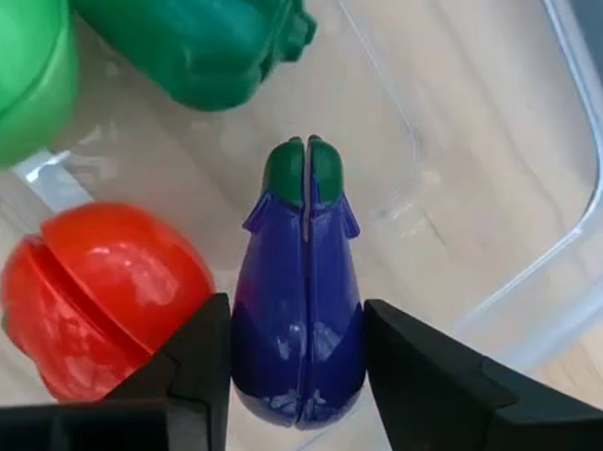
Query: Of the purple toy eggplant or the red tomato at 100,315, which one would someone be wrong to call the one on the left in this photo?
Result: The purple toy eggplant.
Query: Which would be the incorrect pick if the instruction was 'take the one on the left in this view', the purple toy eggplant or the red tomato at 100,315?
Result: The purple toy eggplant.
